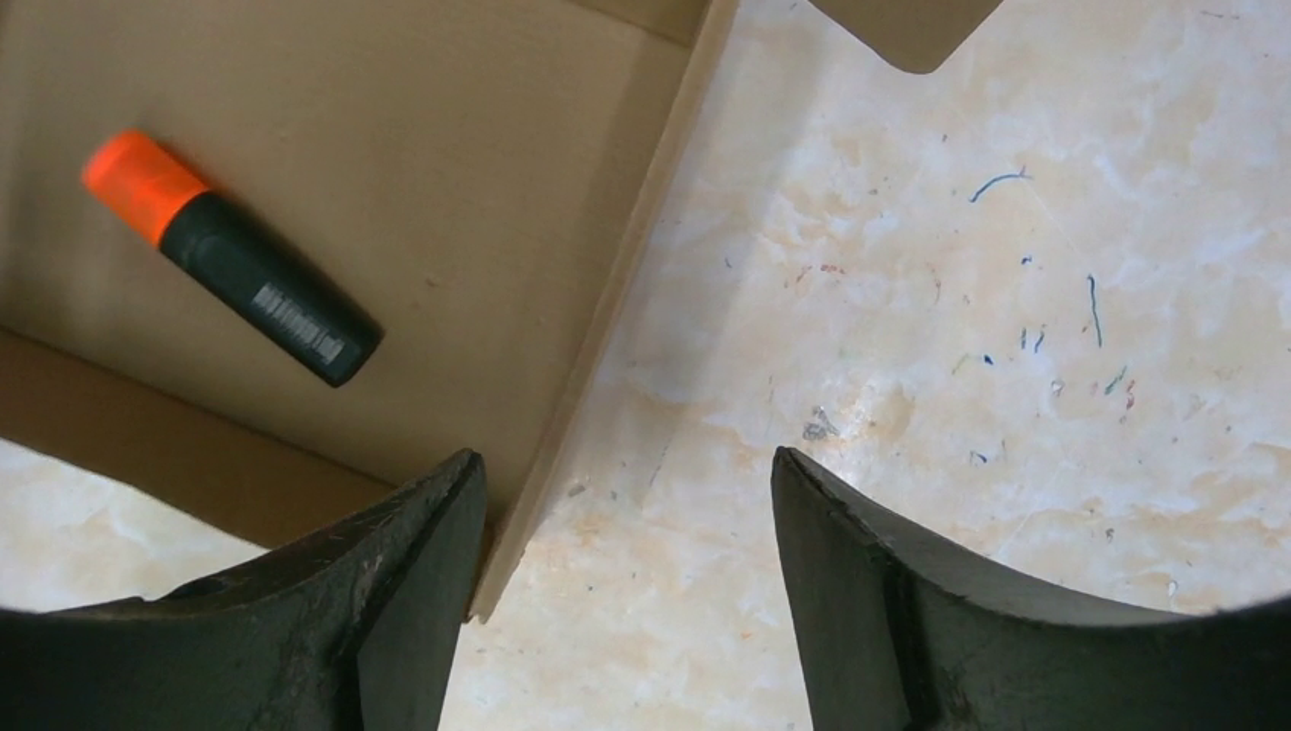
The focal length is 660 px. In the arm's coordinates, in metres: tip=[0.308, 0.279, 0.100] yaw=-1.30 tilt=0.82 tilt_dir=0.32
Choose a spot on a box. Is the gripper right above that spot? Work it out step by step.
Box: at (445, 136)
Going straight down, the gripper lands at: (644, 417)
Gap right in the picture ≈ -0.068 m
Gap up in the picture ≈ 0.095 m
Picture right, in the arm's axes = (cos(yaw), sin(yaw)) = (cos(-1.30), sin(-1.30)) = (0.267, -0.964)
Picture up, in the arm's axes = (-sin(yaw), cos(yaw)) = (0.964, 0.267)
Move = gap right × picture right + gap up × picture up = -0.068 × (0.267, -0.964) + 0.095 × (0.964, 0.267) = (0.073, 0.091) m
Goal = tip + move = (0.308, 0.279) + (0.073, 0.091) = (0.381, 0.370) m
Length of the move = √(0.073² + 0.091²) = 0.117 m
Lined up (within 0.02 m)? 0.117 ≥ 0.02, so no
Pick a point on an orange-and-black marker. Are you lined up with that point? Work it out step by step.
Orange-and-black marker: at (207, 236)
Going straight down, the gripper lands at: (644, 417)
Gap right in the picture ≈ -0.143 m
Gap up in the picture ≈ 0.058 m
Picture right, in the arm's axes = (cos(yaw), sin(yaw)) = (cos(-1.30), sin(-1.30)) = (0.267, -0.964)
Picture up, in the arm's axes = (-sin(yaw), cos(yaw)) = (0.964, 0.267)
Move = gap right × picture right + gap up × picture up = -0.143 × (0.267, -0.964) + 0.058 × (0.964, 0.267) = (0.018, 0.153) m
Goal = tip + move = (0.308, 0.279) + (0.018, 0.153) = (0.326, 0.432) m
Length of the move = √(0.018² + 0.153²) = 0.154 m
Lined up (within 0.02 m)? 0.154 ≥ 0.02, so no
